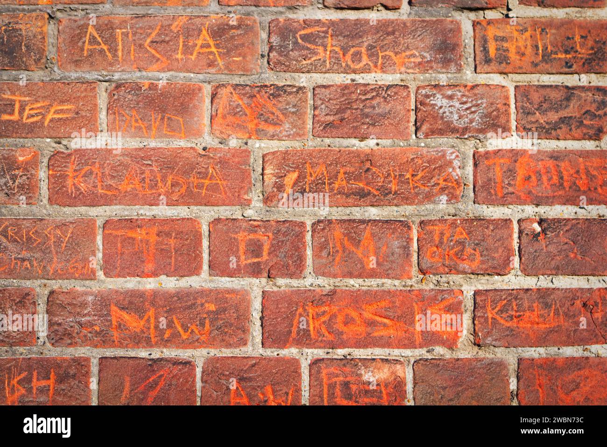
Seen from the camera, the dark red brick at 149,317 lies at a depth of 797 millimeters.
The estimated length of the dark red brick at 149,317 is 242 millimeters.
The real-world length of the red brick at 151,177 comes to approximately 246 millimeters.
